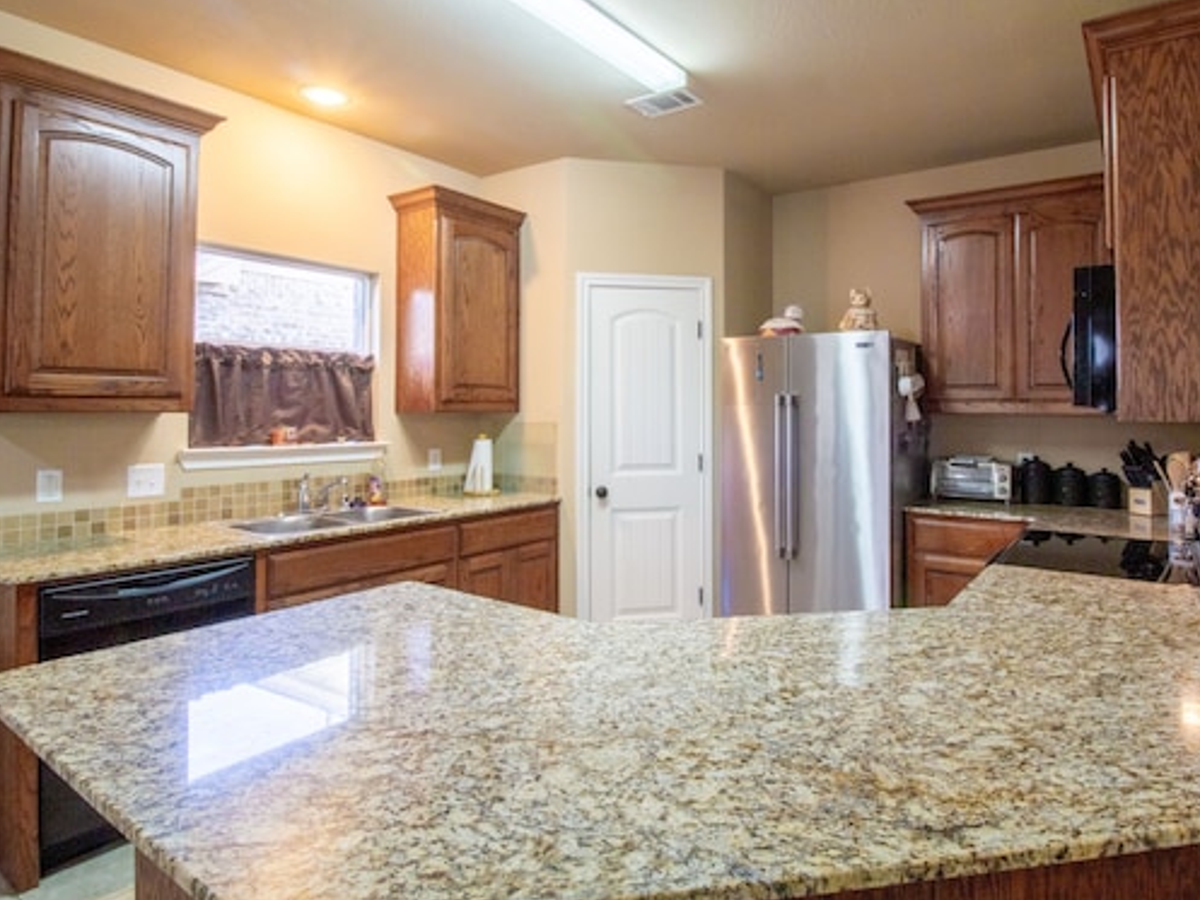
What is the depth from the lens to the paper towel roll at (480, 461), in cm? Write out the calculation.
Edge pixels: (479, 435), (479, 496)
Actual size parallel to the image plane: about 31.9 cm
Apparent size = 496 - 435 = 61 px
Focal length: about 740 px
Distance from the camera = focal length * actual size / apparent size = 740 * 31.9 / 61 = 387.0 cm
